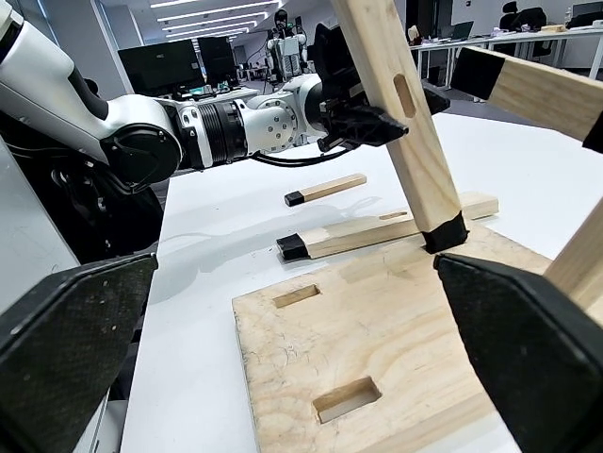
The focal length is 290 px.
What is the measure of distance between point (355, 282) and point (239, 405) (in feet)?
0.410

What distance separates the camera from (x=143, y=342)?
0.258 m

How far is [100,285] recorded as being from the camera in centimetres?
7.0

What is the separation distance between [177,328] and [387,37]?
0.961 feet

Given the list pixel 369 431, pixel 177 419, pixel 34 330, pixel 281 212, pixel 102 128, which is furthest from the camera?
pixel 281 212

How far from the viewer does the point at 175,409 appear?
0.650 ft

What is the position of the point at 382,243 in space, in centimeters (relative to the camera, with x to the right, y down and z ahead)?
(9.4, -0.3, 31.5)

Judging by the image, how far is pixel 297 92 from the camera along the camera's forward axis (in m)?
0.323

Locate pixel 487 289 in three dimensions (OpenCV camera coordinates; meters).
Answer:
(0.047, 0.011, 0.072)

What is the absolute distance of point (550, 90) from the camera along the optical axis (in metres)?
0.171

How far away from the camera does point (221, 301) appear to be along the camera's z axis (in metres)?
0.287

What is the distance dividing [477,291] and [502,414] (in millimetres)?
31

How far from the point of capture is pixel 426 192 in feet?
0.819

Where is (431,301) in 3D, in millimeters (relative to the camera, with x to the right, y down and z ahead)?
(99, 41, 212)

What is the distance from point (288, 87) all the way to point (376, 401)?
327 mm

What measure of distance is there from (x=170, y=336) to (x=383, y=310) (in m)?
0.187

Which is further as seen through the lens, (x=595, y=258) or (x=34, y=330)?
(x=595, y=258)

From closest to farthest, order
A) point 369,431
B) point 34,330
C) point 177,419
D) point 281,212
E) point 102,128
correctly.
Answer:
point 34,330 < point 369,431 < point 177,419 < point 102,128 < point 281,212

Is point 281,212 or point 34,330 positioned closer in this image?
point 34,330

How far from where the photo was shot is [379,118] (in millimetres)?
218

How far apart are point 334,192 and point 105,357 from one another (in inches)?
16.40

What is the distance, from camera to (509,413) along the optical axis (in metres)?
0.067
